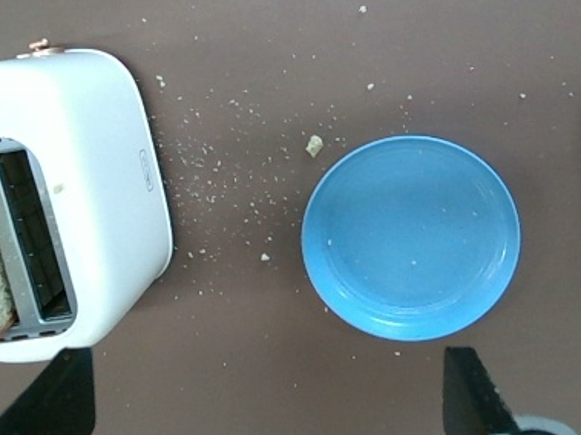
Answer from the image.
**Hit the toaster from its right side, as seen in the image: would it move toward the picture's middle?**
No.

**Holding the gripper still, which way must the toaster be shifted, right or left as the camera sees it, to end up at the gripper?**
Right.

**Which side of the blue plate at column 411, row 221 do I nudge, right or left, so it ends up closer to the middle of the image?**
Right.

